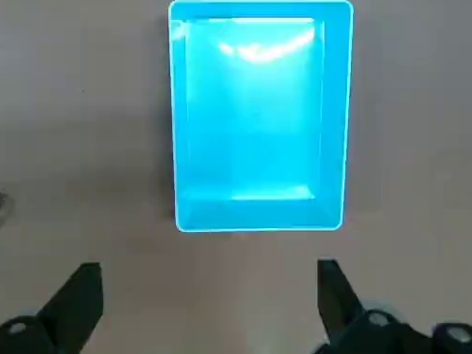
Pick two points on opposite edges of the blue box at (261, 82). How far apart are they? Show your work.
Real size ≈ 32.6 cm
Endpoints: (261, 0), (261, 230)
Size in the image = 230 - 0 = 230 px
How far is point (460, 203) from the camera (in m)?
0.63
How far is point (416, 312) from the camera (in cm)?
66.5
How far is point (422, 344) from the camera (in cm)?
9.4
